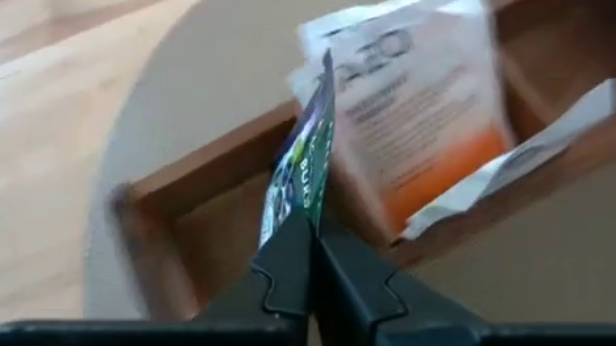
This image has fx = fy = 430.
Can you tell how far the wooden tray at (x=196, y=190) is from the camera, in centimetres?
I'd estimate 18.7 centimetres.

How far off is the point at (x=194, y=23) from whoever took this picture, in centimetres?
It's roughly 25.5 centimetres from the lens.

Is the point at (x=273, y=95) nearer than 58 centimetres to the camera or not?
yes

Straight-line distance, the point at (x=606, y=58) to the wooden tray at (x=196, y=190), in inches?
It's about 8.0 inches.

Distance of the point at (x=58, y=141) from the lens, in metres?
Maybe 0.240 metres.

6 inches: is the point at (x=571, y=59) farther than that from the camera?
yes

